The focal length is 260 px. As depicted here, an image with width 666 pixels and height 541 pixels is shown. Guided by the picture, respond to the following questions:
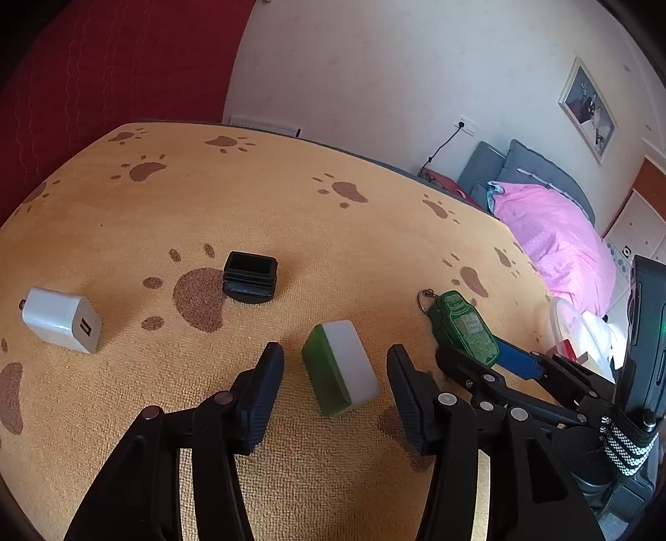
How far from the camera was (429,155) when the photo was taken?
140.2cm

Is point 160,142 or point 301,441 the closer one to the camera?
point 301,441

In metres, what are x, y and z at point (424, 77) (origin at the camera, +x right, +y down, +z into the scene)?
(0.514, -1.163, 1.038)

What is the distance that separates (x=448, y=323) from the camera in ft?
0.526

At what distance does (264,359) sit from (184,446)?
4.9cm

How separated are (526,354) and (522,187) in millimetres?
1674

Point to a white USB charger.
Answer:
(62, 321)

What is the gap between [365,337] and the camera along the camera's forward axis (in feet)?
0.500

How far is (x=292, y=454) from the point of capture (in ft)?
0.314

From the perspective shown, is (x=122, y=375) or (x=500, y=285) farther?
(x=500, y=285)

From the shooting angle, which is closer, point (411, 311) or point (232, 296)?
point (232, 296)

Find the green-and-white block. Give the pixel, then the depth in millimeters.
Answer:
[342,368], 107 millimeters

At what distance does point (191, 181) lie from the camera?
197mm

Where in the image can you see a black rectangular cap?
[249, 276]

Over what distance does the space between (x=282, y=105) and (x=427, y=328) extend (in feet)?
4.687

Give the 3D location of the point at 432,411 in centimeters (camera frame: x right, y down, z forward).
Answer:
(3.2, 4.2, 7.2)

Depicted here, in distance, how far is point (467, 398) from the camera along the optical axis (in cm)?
14.4

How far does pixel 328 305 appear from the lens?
159 millimetres

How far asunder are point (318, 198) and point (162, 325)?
7.08 inches

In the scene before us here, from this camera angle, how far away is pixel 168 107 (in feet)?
1.518
